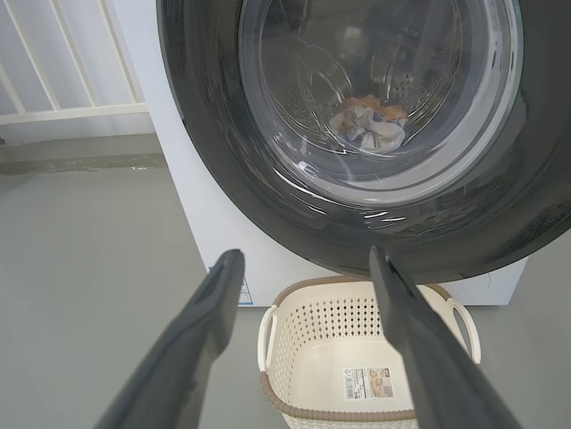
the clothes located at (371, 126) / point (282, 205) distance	18.4 centimeters
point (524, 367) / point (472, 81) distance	46.5 centimeters
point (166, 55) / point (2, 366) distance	69.0 centimeters
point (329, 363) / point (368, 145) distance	37.9 centimeters
